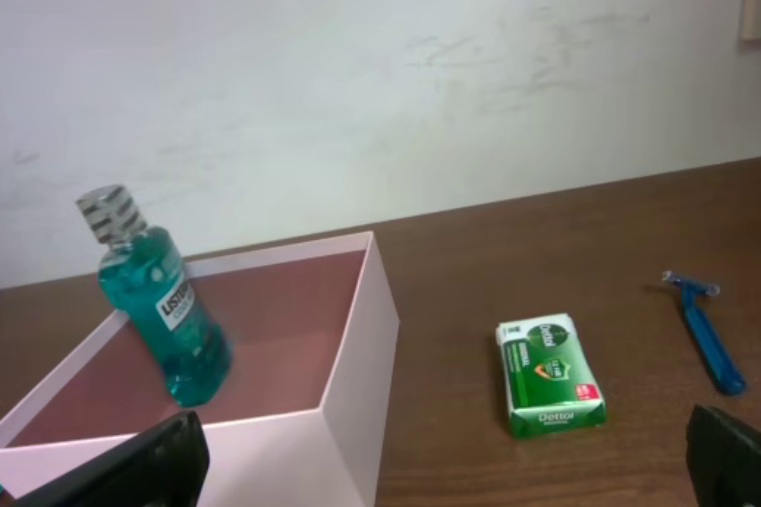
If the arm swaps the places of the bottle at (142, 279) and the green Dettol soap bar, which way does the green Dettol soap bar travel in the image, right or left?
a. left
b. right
a

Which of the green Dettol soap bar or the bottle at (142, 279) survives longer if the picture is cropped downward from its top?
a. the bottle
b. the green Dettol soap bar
b

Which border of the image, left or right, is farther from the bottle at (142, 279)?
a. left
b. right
b

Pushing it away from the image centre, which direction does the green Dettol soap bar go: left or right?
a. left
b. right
b

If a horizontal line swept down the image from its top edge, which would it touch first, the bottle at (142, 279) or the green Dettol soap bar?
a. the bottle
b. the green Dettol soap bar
a

